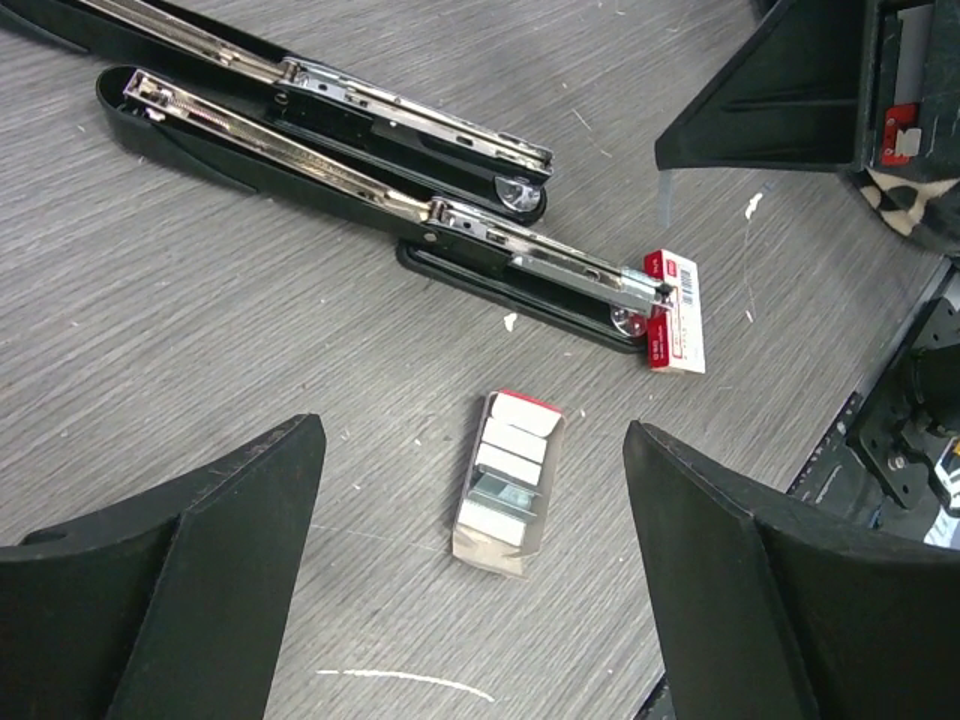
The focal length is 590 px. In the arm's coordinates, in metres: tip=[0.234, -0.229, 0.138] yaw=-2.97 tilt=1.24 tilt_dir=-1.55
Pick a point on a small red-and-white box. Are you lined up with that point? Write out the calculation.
Small red-and-white box: pixel (675, 330)
Going straight down, the gripper lands at: (357, 484)
Error right in the picture ≈ 0.166 m
Error up in the picture ≈ 0.093 m
Picture right, in the arm's axes = (cos(yaw), sin(yaw)) = (cos(-2.97), sin(-2.97)) = (-0.985, -0.171)
Picture up, in the arm's axes = (-sin(yaw), cos(yaw)) = (0.171, -0.985)
Move = error right × picture right + error up × picture up = 0.166 × (-0.985, -0.171) + 0.093 × (0.171, -0.985) = (-0.148, -0.120) m
New position = tip + move = (0.234, -0.229) + (-0.148, -0.120) = (0.086, -0.349) m
Distance to move = √((-0.148)² + (-0.120)²) = 0.191 m
Lined up (within 0.02 m)? 0.191 ≥ 0.02, so no
